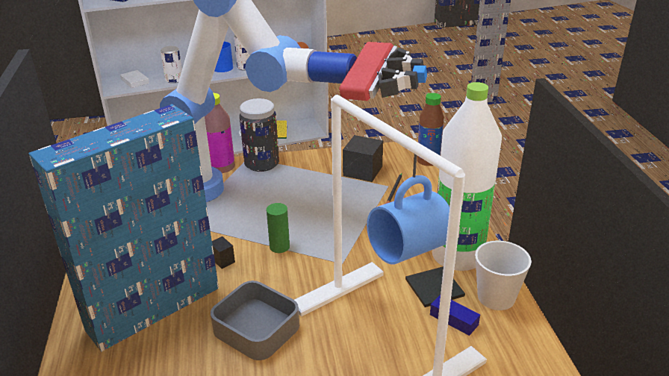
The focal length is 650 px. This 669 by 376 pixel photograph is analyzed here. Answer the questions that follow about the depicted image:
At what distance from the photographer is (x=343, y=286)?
1.031 meters

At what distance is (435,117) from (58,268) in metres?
0.790

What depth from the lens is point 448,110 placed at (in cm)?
288.9

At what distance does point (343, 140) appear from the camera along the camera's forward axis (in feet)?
8.782

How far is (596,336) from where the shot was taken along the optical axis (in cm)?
127.4

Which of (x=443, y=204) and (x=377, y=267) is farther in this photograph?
(x=377, y=267)

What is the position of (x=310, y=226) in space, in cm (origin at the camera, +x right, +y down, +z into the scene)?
(-4.4, 7.0, 118.2)

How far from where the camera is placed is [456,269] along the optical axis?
107.6cm

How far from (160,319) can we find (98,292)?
12.7cm

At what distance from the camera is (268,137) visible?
129.7 cm

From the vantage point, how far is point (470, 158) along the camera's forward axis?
0.958m

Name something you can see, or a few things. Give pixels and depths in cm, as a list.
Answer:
- cylinder (278, 227): 108.9 cm
- tray (255, 319): 98.4 cm
- block (362, 158): 128.2 cm

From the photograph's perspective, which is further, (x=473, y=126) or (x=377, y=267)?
(x=377, y=267)

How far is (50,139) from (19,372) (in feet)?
1.578

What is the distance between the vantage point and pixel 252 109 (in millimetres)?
1277

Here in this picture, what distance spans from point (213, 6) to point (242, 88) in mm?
1662

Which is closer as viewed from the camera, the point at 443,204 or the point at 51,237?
the point at 443,204

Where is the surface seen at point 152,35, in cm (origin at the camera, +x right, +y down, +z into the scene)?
(-67.6, -56.8, 242.0)
